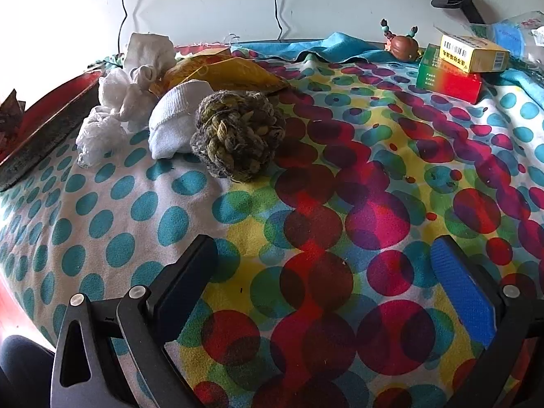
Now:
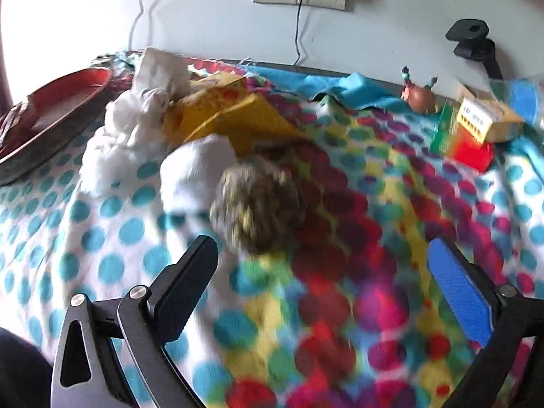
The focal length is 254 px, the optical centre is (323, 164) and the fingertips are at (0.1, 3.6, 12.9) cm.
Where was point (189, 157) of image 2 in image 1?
[172, 97]
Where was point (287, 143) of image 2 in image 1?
[271, 91]
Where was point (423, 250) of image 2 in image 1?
[418, 165]
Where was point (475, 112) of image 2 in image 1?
[455, 44]
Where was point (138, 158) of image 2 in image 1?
[130, 128]
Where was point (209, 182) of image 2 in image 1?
[189, 117]
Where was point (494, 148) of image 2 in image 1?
[482, 78]
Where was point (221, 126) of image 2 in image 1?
[203, 78]
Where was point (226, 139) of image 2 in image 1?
[207, 82]
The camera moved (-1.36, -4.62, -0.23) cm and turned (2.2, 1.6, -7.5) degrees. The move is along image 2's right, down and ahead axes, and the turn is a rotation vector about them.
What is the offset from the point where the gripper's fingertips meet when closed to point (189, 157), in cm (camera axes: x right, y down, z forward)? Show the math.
Same point in image 1: (172, 97)
Lens distortion: too large to triangulate
Estimated depth ≈ 14.4 cm
Right of the camera ≈ -8.4 cm
Down from the camera ≈ -0.5 cm
From the fingertips = (right, down, depth) − fingertips = (-8.4, -0.5, 14.4) − (0.1, 3.6, 12.9) = (-8.5, -4.1, 1.5) cm
Between the fingers? no
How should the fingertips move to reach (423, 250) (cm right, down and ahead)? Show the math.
Same point in image 1: (418, 165)
Lens distortion: too large to triangulate
Estimated depth ≈ 16.2 cm
Right of the camera ≈ 7.0 cm
Down from the camera ≈ 6.1 cm
From the fingertips = (right, down, depth) − fingertips = (7.0, 6.1, 16.2) − (0.1, 3.6, 12.9) = (6.9, 2.5, 3.3) cm
Between the fingers? no
